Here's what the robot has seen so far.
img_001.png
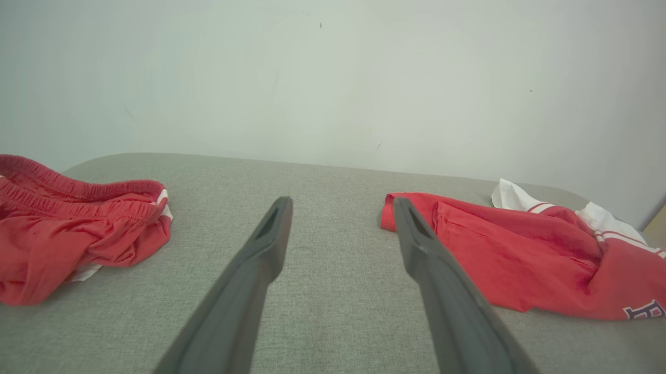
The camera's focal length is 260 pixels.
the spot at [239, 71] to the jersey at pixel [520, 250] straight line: 601 millimetres
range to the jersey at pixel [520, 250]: 273 millimetres
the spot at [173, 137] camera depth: 593 millimetres
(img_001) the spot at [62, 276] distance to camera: 178 millimetres
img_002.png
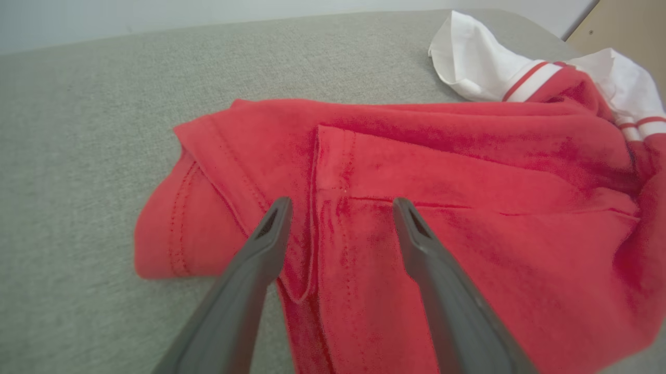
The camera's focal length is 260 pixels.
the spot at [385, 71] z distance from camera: 223 millimetres
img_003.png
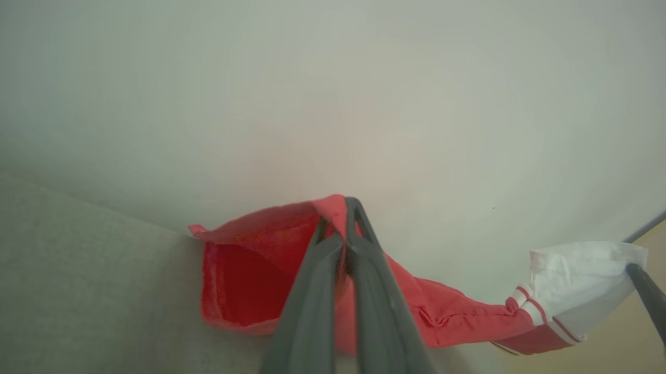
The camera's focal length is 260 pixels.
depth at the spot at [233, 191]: 352 millimetres
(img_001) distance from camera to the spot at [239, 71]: 546 millimetres
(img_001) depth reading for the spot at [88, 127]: 554 millimetres
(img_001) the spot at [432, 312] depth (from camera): 72 millimetres
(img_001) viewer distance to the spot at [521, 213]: 323 millimetres
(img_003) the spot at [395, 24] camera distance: 281 millimetres
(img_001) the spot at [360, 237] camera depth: 296 millimetres
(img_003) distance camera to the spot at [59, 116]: 241 millimetres
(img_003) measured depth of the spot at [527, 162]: 499 millimetres
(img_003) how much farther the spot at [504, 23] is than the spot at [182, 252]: 130 millimetres
